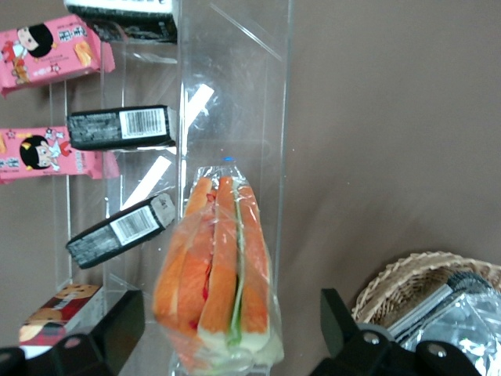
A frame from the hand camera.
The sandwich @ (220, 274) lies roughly 21 mm from the fingertips.
